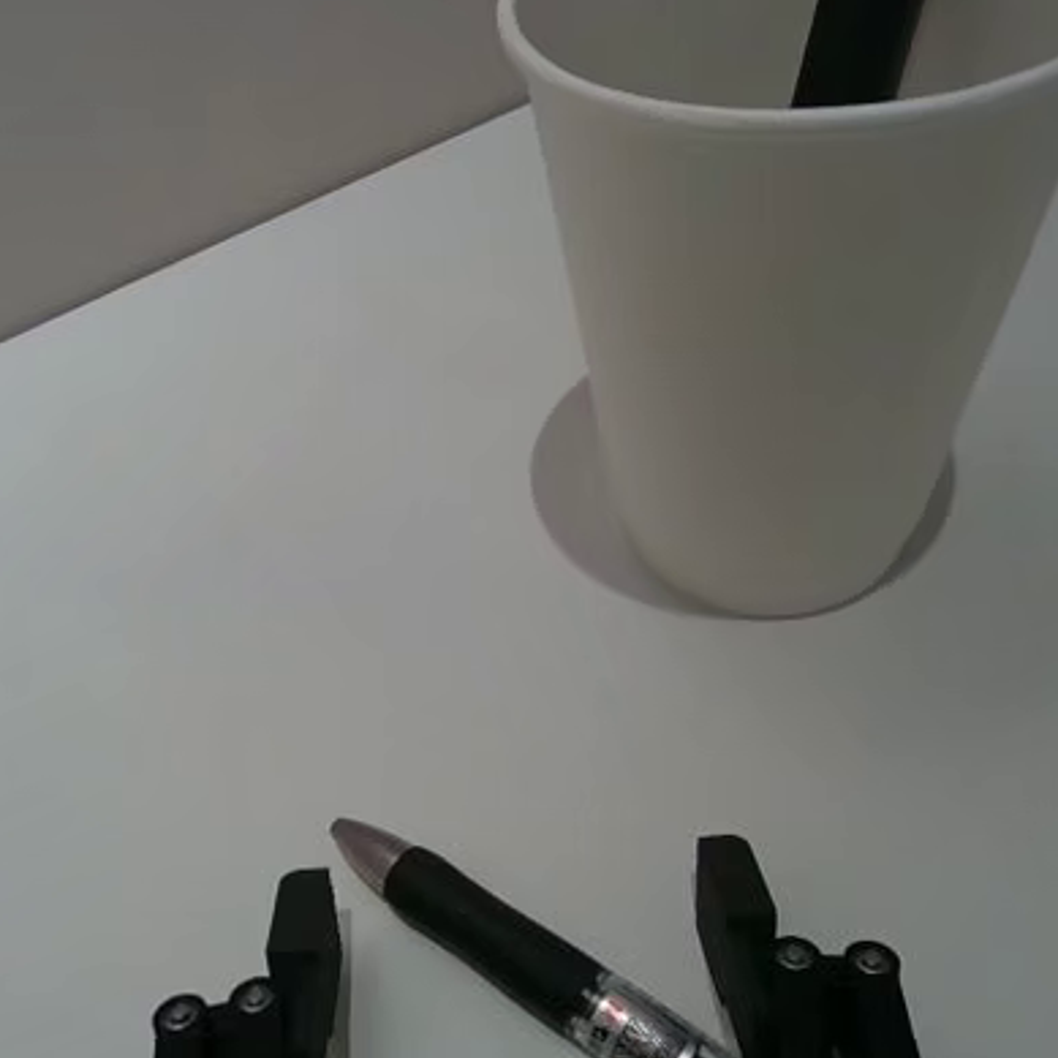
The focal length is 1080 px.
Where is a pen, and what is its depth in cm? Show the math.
Pixel: (488, 926)
Edge pixels: (527, 1010), (572, 944)
Size in pixels = sqrt((572 - 527)^2 + (1010 - 944)^2) = 80 px
Physical size ≈ 1.2 cm
Depth = focal length * physical size / size in pixels = 1080 * 1.2 / 80 = 16.2 cm
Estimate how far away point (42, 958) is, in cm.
19.5
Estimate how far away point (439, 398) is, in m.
0.283
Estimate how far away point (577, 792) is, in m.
0.202
